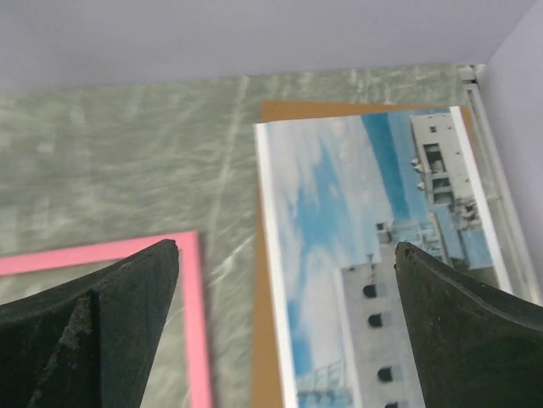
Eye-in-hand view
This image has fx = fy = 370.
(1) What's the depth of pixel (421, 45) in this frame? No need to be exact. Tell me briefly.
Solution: 51 centimeters.
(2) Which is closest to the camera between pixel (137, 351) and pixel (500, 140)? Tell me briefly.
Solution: The closer one is pixel (137, 351).
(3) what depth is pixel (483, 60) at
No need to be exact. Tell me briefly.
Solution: That's 55 centimeters.
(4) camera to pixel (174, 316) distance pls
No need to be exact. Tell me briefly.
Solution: Close to 45 centimeters.
